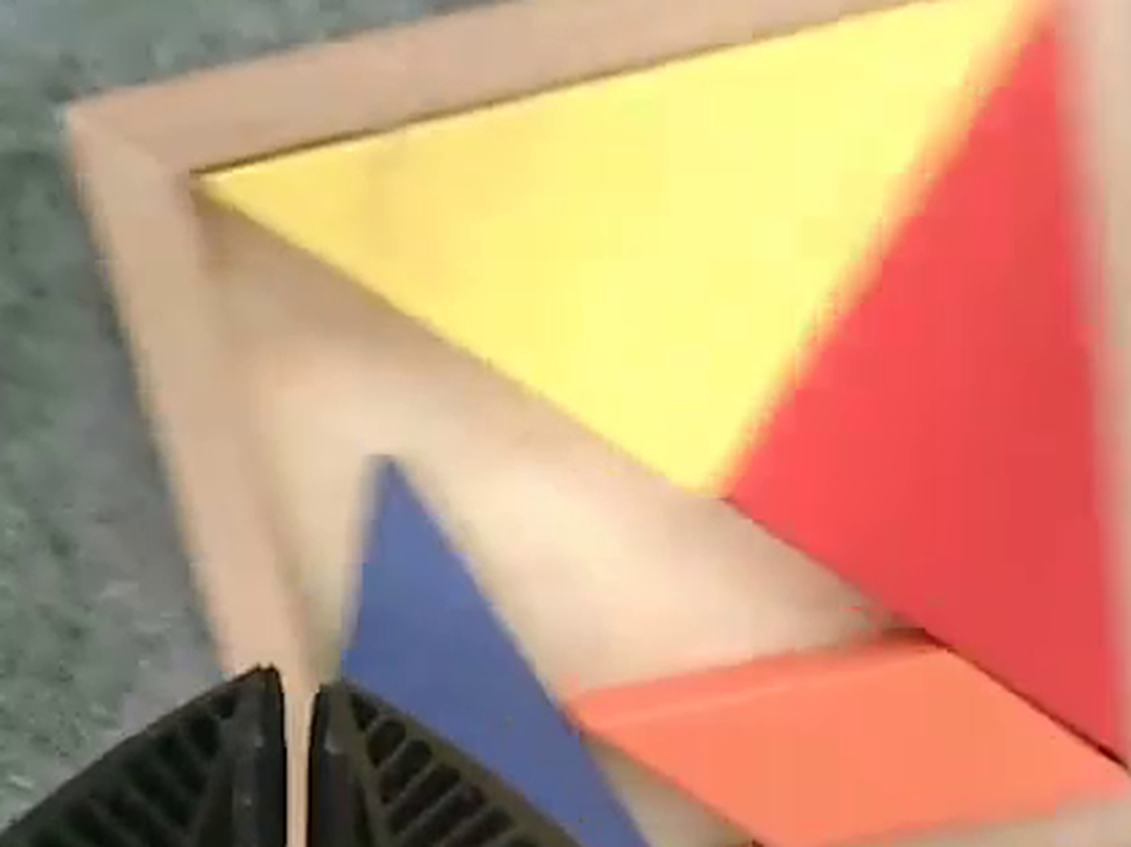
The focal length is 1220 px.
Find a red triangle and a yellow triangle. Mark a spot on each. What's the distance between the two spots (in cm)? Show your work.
Red triangle: pixel (932, 458), depth ~ 14.7 cm
Yellow triangle: pixel (642, 236), depth ~ 13.8 cm
Difference in the image plane ~ 4.4 cm
Depth difference = 14.7 - 13.8 = 0.9 cm
Distance = sqrt(difference in the image plane**2 + depth difference**2) = sqrt(4.4**2 + 0.9**2) = 4.5 cm
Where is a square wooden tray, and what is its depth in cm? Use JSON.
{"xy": [282, 377], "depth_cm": 14.3}
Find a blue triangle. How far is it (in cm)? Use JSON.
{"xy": [431, 648], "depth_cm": 15.5}
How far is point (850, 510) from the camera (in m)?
0.15
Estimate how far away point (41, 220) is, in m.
0.14
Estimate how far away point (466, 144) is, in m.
0.14
